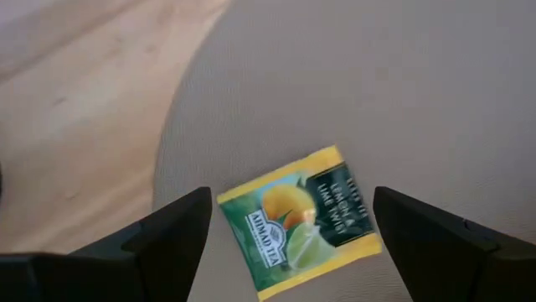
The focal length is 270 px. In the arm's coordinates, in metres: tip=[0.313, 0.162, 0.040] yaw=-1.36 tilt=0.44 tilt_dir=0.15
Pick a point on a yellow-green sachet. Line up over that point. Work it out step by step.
Yellow-green sachet: at (297, 221)
Spot straight below the gripper: (286, 194)
Error right in the picture ≈ 0.007 m
Error up in the picture ≈ -0.016 m
Picture right, in the arm's axes = (cos(yaw), sin(yaw)) = (cos(-1.36), sin(-1.36)) = (0.209, -0.978)
Picture up, in the arm's axes = (-sin(yaw), cos(yaw)) = (0.978, 0.209)
Move = error right × picture right + error up × picture up = 0.007 × (0.209, -0.978) + (-0.016) × (0.978, 0.209) = (-0.014, -0.010) m
Goal = tip + move = (0.313, 0.162) + (-0.014, -0.010) = (0.299, 0.152) m
Length of the move = √((-0.014)² + (-0.010)²) = 0.017 m
Lined up to begin with (within 0.02 m)? 0.017 < 0.02, so yes
